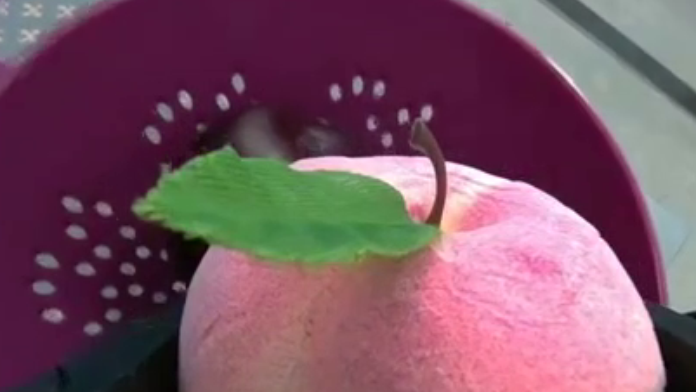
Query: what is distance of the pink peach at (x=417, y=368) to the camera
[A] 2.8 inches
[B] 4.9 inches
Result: A
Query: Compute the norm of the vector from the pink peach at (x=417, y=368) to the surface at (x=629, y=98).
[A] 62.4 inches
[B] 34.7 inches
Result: A
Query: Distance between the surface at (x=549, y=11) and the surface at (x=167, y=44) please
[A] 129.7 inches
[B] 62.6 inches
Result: B
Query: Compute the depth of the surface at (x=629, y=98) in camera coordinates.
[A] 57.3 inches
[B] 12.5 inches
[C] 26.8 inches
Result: A
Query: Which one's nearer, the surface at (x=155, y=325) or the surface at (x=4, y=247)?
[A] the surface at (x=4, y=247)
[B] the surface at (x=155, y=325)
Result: B
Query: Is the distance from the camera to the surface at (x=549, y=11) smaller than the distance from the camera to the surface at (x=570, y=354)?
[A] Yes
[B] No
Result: B
